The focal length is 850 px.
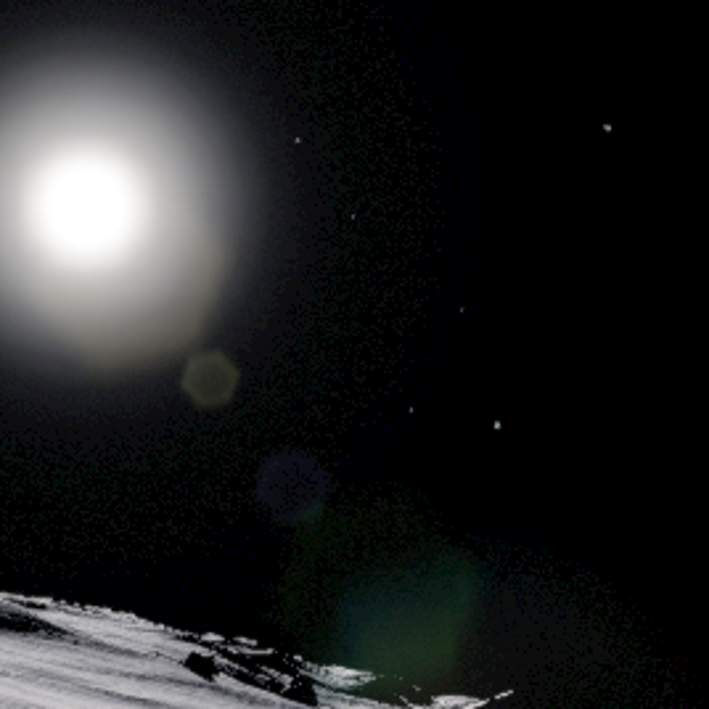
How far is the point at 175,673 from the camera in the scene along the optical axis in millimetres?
54551

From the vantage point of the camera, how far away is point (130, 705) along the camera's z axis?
28502 millimetres

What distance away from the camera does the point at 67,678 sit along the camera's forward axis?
33.0m

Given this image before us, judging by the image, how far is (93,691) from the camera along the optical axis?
2997 centimetres

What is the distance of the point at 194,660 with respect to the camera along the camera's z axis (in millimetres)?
60665
